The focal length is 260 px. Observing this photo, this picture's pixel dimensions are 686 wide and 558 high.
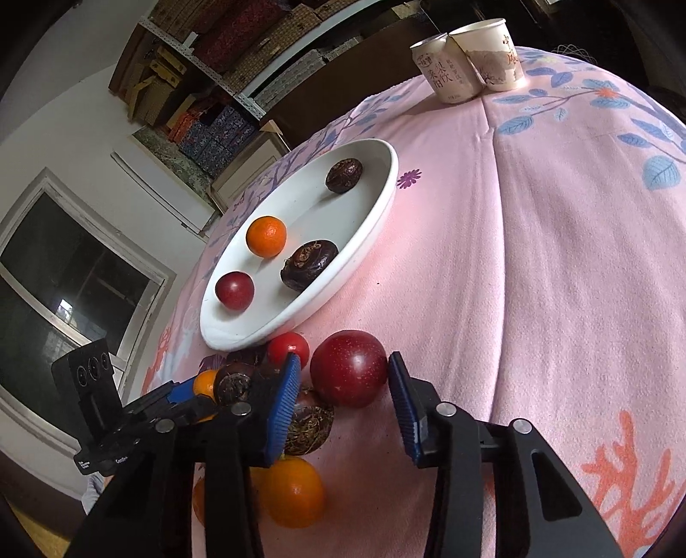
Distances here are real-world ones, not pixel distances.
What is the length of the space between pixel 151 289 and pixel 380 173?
150.4cm

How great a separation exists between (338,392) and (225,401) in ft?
0.31

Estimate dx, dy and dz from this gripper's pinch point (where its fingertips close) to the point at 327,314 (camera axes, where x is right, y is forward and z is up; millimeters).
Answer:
(-13, 59, 21)

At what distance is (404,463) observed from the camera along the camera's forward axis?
3.81 inches

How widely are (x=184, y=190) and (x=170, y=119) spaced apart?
1.678ft

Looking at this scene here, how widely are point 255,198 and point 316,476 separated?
53.9 centimetres

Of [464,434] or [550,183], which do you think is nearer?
[464,434]

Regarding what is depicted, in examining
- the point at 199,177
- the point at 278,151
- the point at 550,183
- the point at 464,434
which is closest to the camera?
the point at 464,434

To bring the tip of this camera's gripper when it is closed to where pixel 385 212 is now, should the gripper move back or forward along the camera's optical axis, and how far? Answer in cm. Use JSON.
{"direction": "forward", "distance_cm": 3.0}

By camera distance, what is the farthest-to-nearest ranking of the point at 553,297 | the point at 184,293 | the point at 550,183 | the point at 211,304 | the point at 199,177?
the point at 199,177 > the point at 184,293 > the point at 211,304 > the point at 550,183 > the point at 553,297

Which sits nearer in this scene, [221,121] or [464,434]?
[464,434]

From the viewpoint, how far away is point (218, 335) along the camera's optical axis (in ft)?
0.72

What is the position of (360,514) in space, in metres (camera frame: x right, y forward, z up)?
(0.007, 0.091, -0.104)

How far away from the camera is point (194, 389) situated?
0.21m

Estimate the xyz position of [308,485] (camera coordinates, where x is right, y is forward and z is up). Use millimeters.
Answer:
(-17, 98, -89)

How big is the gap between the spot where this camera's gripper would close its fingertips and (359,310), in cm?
4.7

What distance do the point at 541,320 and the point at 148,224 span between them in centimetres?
162.4

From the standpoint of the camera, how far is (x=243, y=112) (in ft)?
3.54

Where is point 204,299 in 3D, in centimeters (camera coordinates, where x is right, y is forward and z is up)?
(-16.2, 27.6, -0.7)

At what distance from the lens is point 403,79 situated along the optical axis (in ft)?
2.56

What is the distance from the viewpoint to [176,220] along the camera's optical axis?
1276 millimetres

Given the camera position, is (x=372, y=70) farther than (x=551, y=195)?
Yes

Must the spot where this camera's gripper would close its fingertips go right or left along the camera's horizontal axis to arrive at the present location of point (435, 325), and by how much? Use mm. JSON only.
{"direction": "right", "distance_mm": 45}

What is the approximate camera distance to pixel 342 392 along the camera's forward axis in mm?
110

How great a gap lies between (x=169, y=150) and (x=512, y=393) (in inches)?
74.27

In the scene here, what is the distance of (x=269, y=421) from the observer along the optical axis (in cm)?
7.5

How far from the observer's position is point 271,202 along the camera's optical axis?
34.0 centimetres
